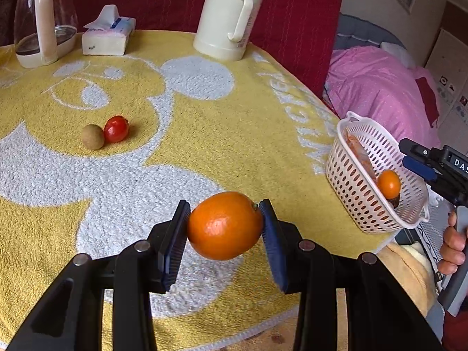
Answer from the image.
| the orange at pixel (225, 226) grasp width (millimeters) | 38 |
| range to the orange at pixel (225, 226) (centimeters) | 9.3 |
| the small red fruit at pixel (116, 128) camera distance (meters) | 0.206 |
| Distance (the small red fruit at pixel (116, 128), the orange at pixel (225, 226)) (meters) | 0.171 |
